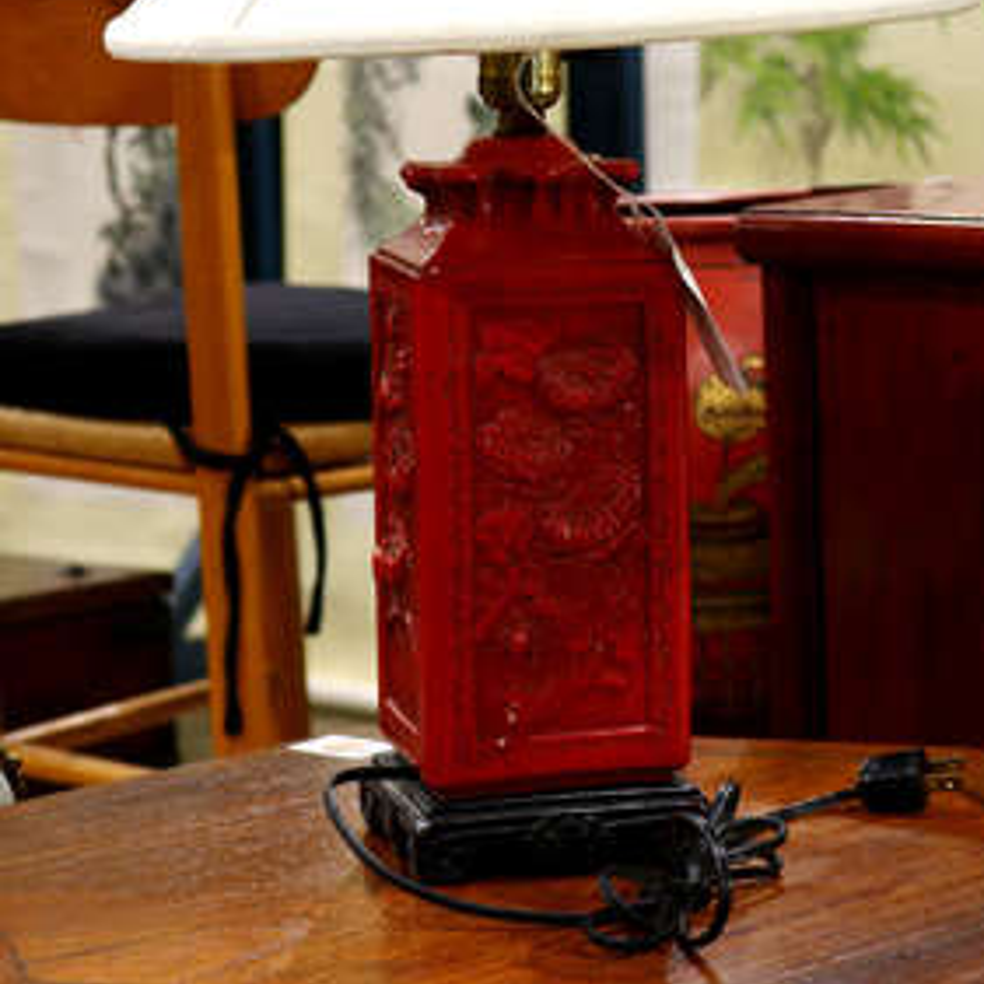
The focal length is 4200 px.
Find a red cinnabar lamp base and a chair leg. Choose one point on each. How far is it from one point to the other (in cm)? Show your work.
Red cinnabar lamp base: pixel (527, 484), depth ≈ 203.5 cm
Chair leg: pixel (257, 621), depth ≈ 351.5 cm
Offset in the image plane ≈ 33.5 cm
Depth offset = 351.5 - 203.5 = 148.0 cm
Total distance = √(offset in the image plane² + depth offset²) = √(33.5² + 148.0²) = 151.7 cm
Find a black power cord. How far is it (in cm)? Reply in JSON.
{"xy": [681, 856], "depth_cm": 203.6}
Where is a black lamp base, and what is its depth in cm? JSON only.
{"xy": [523, 824], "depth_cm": 203.0}
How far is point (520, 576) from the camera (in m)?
2.037
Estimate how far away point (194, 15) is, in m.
1.938
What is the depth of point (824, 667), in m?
2.539
